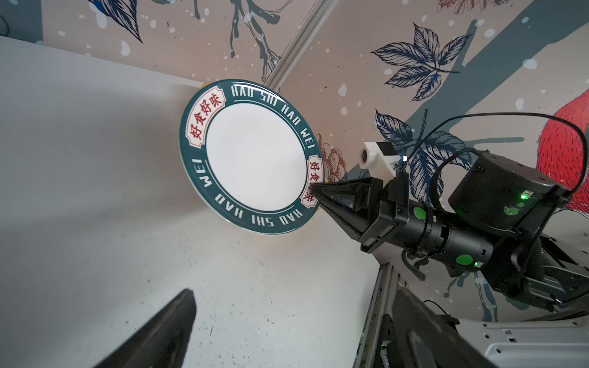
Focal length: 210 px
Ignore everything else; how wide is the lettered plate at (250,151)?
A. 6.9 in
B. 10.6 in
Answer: A.
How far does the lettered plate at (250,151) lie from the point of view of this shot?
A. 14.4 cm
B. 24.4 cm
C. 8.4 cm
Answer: B.
